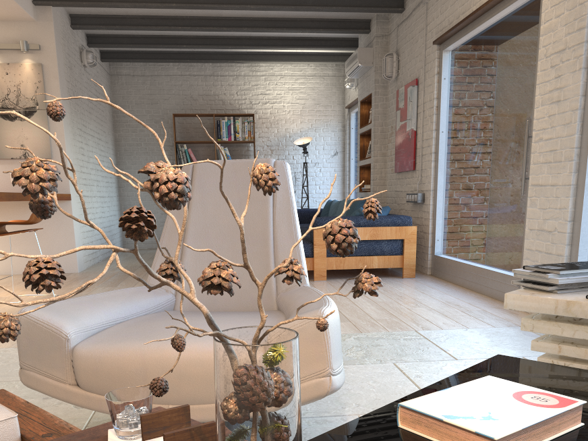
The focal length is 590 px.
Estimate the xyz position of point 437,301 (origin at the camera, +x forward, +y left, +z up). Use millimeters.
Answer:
(4729, -1167, -651)

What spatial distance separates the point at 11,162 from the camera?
6951 millimetres

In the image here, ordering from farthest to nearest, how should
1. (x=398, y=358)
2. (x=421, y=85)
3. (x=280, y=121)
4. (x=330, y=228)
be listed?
1. (x=280, y=121)
2. (x=421, y=85)
3. (x=398, y=358)
4. (x=330, y=228)

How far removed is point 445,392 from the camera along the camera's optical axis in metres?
1.31

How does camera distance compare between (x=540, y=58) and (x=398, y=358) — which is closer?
(x=398, y=358)

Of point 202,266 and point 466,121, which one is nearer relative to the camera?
point 202,266

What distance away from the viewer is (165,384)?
76 cm

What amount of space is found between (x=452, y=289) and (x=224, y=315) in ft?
12.0

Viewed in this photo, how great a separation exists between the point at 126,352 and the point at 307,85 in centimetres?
936

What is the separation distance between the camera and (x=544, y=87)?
4157mm

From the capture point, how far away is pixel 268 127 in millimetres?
10604

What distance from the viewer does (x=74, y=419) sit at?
222 cm

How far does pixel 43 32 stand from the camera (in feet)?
22.8

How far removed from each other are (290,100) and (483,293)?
21.0 feet

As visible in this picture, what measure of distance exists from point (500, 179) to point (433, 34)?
2.05 metres

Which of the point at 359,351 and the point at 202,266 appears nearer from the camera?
the point at 202,266

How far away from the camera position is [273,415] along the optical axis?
2.40ft

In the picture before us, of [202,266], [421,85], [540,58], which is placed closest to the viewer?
[202,266]

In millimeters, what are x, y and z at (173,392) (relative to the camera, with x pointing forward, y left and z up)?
(1676, 357, -503)

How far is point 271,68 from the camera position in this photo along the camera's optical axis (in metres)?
10.6

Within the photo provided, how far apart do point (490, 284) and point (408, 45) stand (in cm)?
337

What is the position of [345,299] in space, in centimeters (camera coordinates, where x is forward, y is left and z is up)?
(489, -43, -66)

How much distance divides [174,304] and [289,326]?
85 centimetres
